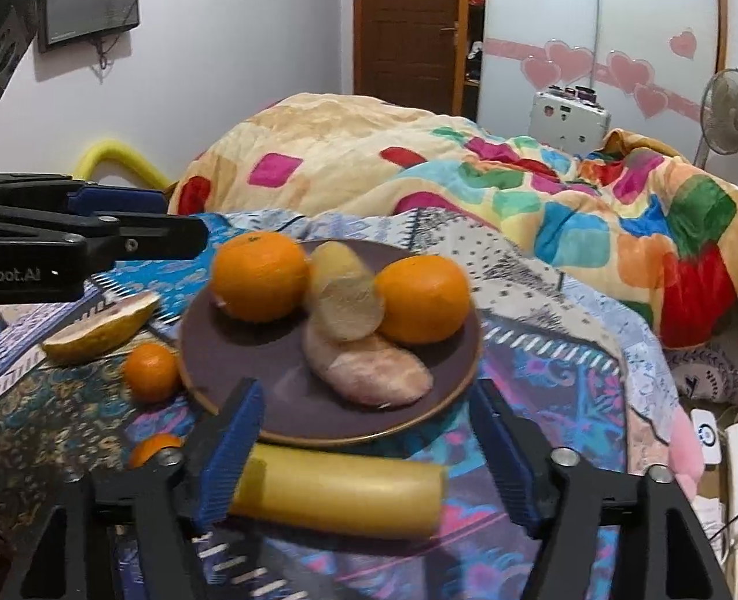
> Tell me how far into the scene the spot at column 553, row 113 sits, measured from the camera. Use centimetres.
approximately 129.2 centimetres
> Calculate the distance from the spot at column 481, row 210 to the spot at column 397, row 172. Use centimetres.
approximately 16.5 centimetres
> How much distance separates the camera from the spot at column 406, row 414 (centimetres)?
approximately 16.5 centimetres
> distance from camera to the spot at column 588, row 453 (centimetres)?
approximately 15.8 centimetres
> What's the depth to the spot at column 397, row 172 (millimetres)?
approximately 568 millimetres
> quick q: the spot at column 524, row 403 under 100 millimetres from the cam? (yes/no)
no
